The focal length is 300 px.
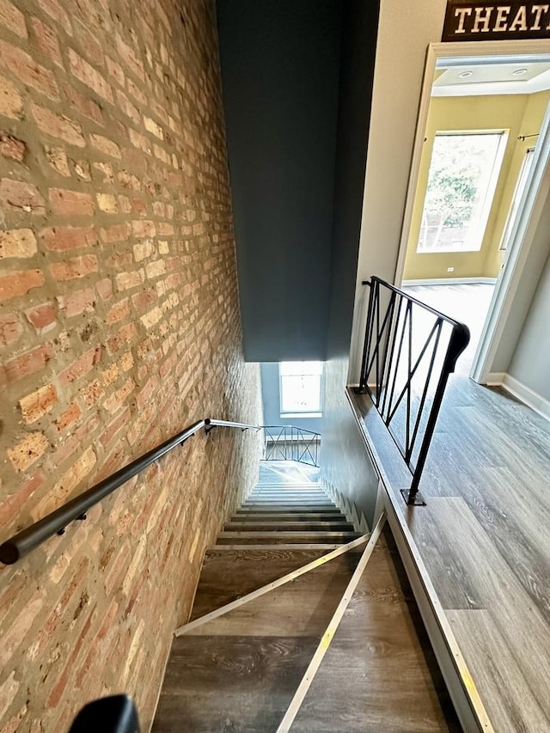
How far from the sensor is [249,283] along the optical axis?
3646 millimetres

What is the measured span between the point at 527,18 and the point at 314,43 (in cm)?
165

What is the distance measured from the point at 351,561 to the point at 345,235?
2.45 m

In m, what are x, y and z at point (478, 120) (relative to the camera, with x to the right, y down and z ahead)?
(3.53, -4.26, 5.18)

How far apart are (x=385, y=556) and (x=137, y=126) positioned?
2124 mm

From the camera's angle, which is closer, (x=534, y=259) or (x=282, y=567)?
(x=282, y=567)

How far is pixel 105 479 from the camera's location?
0.80 metres

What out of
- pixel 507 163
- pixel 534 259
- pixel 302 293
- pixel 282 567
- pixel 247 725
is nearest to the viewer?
pixel 247 725

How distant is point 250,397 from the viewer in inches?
188

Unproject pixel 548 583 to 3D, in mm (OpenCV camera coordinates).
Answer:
(1085, 859, 1185)

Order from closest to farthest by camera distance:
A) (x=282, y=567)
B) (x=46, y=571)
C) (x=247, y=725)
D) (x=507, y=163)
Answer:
(x=46, y=571) < (x=247, y=725) < (x=282, y=567) < (x=507, y=163)

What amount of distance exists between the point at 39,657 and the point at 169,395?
34.9 inches

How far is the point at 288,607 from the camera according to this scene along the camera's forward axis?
4.51 feet

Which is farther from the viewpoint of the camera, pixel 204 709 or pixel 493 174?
pixel 493 174

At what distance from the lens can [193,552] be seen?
5.33 feet

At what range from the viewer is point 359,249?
2.13m

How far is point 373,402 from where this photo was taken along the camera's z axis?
241 cm

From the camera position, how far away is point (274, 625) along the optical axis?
4.29 feet

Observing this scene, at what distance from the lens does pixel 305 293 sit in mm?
3699

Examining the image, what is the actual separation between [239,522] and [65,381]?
241cm

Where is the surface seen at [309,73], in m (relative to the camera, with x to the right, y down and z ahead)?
(0.31, -2.61, 2.66)

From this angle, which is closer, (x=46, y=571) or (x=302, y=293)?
(x=46, y=571)

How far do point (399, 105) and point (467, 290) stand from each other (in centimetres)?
496
